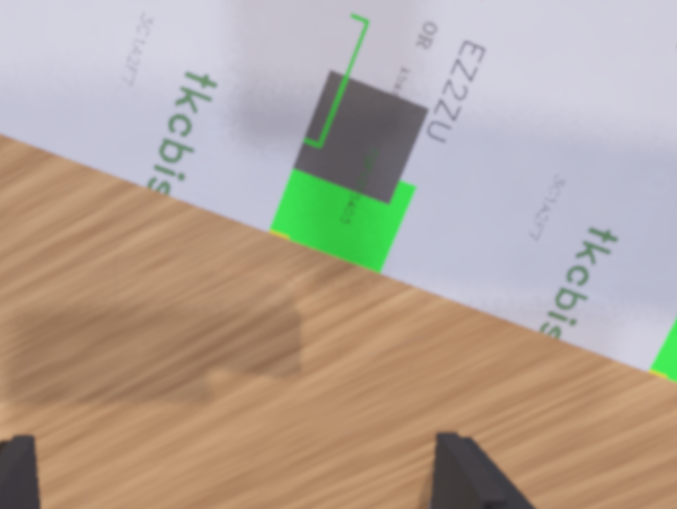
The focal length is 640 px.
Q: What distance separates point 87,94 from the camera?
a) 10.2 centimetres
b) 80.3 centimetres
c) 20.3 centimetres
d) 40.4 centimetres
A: c
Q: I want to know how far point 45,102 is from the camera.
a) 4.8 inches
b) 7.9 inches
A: b
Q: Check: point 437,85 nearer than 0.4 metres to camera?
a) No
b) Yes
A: b
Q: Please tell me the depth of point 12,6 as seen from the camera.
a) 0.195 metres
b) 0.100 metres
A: a
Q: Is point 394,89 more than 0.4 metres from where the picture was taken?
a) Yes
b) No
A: b
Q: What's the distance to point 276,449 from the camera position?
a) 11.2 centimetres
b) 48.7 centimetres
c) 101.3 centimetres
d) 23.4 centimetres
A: d
